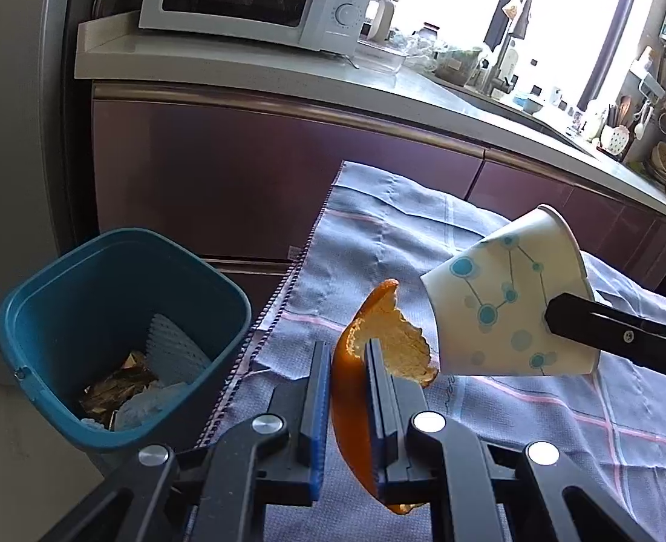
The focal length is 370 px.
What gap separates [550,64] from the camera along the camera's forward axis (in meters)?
1.136

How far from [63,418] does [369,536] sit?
20.0cm

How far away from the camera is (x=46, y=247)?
0.475 m

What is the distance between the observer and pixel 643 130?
1.319 m

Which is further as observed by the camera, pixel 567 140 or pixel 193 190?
pixel 567 140

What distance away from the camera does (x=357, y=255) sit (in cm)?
31.2

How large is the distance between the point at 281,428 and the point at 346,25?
0.769 metres

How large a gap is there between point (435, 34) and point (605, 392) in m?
1.128

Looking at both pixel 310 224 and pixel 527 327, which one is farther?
pixel 310 224

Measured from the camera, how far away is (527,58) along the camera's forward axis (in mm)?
1068

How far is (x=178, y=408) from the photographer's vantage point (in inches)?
9.02

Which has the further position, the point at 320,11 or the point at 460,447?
the point at 320,11

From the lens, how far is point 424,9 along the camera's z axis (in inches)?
40.18

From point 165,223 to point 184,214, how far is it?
0.138 feet

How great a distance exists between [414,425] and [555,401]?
0.235 metres

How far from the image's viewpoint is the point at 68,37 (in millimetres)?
354

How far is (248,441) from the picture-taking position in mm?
75

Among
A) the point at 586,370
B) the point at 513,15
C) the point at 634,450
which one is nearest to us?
the point at 586,370

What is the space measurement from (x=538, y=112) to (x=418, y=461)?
1.532 m

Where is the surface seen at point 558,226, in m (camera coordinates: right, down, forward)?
(0.109, -0.021, 0.157)

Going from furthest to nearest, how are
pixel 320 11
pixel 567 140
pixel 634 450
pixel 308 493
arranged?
pixel 567 140 → pixel 320 11 → pixel 634 450 → pixel 308 493

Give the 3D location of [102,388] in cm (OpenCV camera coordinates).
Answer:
(-26.7, 13.7, 35.7)

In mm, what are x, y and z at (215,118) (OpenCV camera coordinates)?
(-181, -228, 514)
